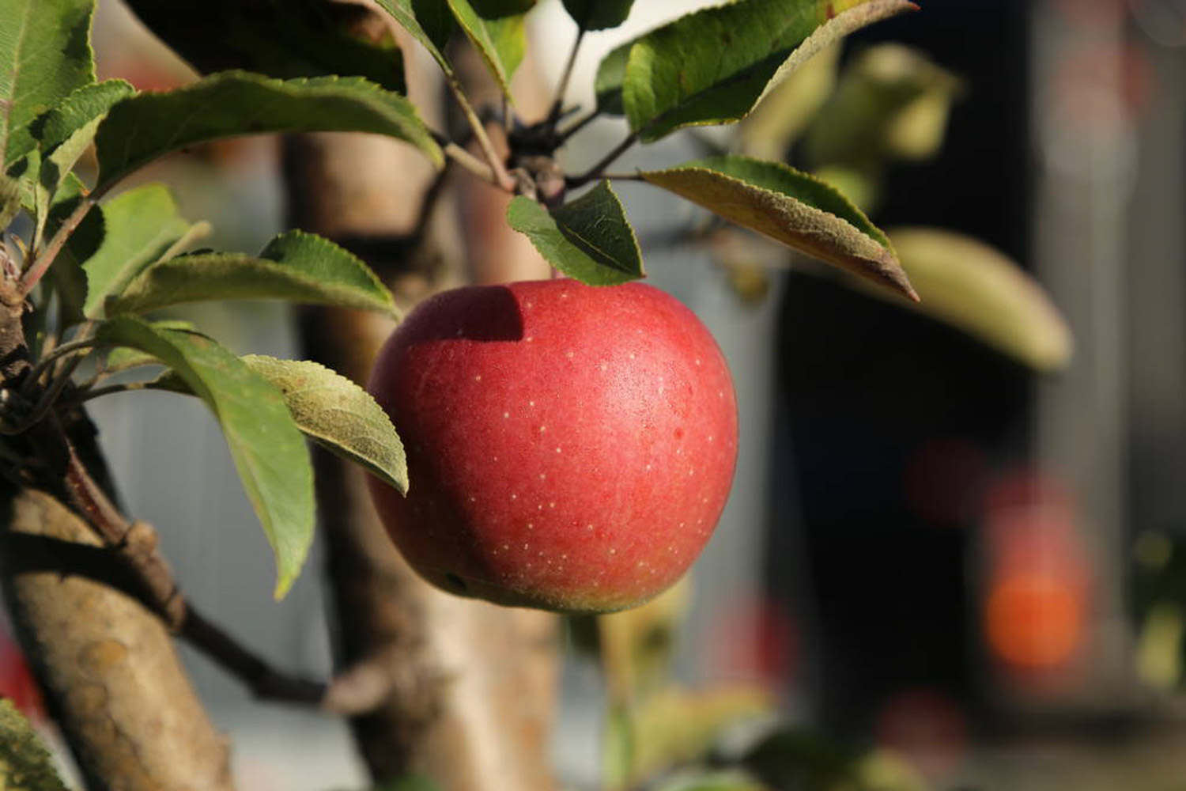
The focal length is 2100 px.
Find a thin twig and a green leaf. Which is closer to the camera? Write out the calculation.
Thin twig: pixel (168, 591), depth ≈ 48.2 cm
Green leaf: pixel (249, 116), depth ≈ 39.2 cm
Compare the depths: 39.2 < 48.2
Closer to the camera: green leaf
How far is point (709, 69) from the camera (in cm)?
45.5
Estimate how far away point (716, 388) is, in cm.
47.3
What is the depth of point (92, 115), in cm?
40.8
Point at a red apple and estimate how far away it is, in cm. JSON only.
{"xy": [557, 440], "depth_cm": 45.0}
